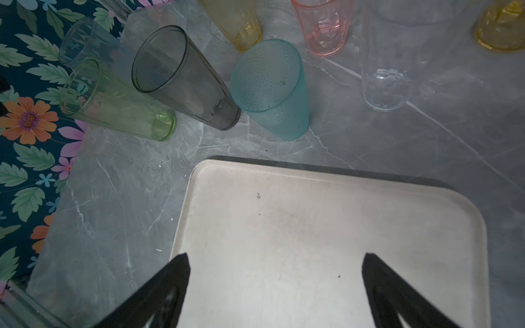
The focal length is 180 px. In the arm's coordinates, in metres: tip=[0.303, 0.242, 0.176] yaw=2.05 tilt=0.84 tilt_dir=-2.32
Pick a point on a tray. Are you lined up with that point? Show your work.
Tray: at (312, 227)
Where the gripper would land if lowered vertically: (316, 237)
Error right in the image: about -0.003 m
Error up in the image: about 0.012 m
Image right, in the arm's axes = (cos(yaw), sin(yaw)) = (cos(2.05), sin(2.05)) = (-0.461, 0.887)
Image up, in the arm's axes = (-sin(yaw), cos(yaw)) = (-0.887, -0.461)
Move = error right * image right + error up * image up = -0.003 * (-0.461, 0.887) + 0.012 * (-0.887, -0.461) = (-0.009, -0.008) m
Target = tip + move = (0.303, 0.242) + (-0.009, -0.008) = (0.294, 0.234) m
Length of the move = sqrt((-0.009)^2 + (-0.008)^2) = 0.012 m
Lined up (within 0.02 m)? 0.012 < 0.02, so yes
